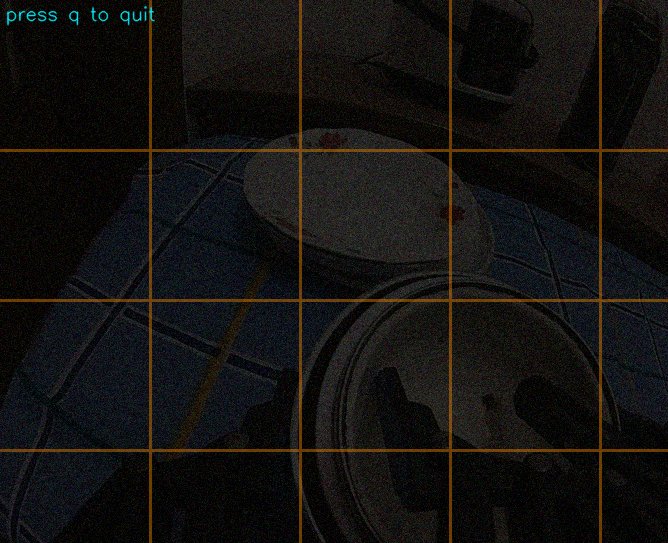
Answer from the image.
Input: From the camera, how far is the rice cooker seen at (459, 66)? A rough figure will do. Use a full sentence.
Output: From the look of it, the rice cooker seen at (459, 66) is 33 cm from the camera.
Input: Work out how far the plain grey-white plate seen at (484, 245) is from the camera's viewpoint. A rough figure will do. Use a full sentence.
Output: The depth of the plain grey-white plate seen at (484, 245) is 26 cm.
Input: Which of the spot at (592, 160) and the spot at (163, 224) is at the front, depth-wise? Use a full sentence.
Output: The nearer to the camera, of the spot at (592, 160) and the spot at (163, 224), is the spot at (163, 224).
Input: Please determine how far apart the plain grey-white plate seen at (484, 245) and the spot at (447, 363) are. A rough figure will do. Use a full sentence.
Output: The actual distance between the plain grey-white plate seen at (484, 245) and the spot at (447, 363) is close to 16 cm.
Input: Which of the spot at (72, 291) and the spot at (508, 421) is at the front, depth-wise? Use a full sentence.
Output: Of the spot at (72, 291) and the spot at (508, 421), the shallower in depth is the spot at (508, 421).
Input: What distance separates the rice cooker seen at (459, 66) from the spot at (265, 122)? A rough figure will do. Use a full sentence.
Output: Measured in 3D, the distance from the rice cooker seen at (459, 66) to the spot at (265, 122) is 26 cm.
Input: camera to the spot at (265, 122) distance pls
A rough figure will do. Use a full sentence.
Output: From the look of it, the spot at (265, 122) is 38 cm from the camera.
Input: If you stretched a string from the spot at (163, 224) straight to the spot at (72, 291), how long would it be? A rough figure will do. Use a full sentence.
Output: The segment joining the spot at (163, 224) and the spot at (72, 291) has a length of 9 cm.
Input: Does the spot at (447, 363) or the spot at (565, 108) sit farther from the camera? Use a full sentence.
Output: From the camera's viewpoint, the farther of the spot at (447, 363) and the spot at (565, 108) is the spot at (565, 108).
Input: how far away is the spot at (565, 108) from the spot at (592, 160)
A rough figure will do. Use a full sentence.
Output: The distance of the spot at (592, 160) from the spot at (565, 108) is about 33 cm.
